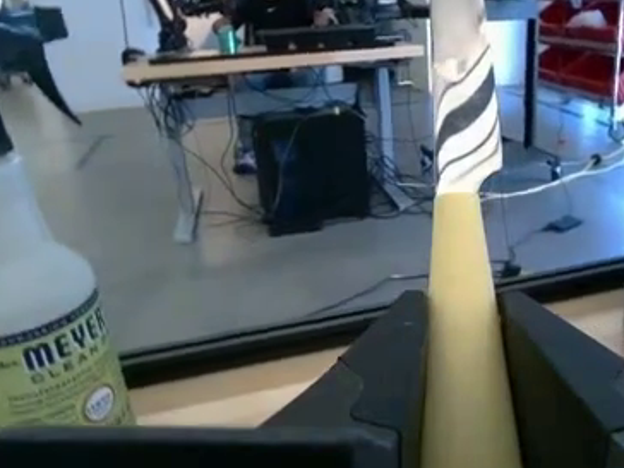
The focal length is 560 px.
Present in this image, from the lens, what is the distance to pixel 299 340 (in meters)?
0.427

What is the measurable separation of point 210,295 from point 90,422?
5.598ft

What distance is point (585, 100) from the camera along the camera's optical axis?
130.55 inches

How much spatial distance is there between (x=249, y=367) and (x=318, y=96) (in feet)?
7.337

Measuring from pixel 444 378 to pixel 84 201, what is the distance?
10.478ft

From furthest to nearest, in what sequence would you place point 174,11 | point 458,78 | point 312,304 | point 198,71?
point 174,11 → point 198,71 → point 312,304 → point 458,78

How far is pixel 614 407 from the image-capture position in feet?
0.189

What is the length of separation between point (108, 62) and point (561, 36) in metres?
3.317

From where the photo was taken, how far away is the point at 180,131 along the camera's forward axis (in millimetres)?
2551

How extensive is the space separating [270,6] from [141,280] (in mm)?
1317

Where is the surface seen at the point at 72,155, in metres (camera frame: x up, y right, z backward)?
(0.531, -1.569, -3.955)

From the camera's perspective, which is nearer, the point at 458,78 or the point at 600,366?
the point at 600,366

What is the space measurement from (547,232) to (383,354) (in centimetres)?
228.6

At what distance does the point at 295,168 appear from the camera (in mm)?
2403

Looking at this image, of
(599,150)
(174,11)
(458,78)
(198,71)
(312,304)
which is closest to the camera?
(458,78)

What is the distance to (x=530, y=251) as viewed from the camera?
2029 millimetres

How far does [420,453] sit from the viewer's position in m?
0.082

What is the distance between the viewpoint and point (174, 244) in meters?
2.428

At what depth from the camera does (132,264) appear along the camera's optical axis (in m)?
2.287

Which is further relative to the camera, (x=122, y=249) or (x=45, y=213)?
(x=45, y=213)

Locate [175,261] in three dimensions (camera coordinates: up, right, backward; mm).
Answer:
(-106, -521, -2283)

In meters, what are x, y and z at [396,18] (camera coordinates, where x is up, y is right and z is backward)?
(0.985, 0.389, -2.470)

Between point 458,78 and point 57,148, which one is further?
point 57,148
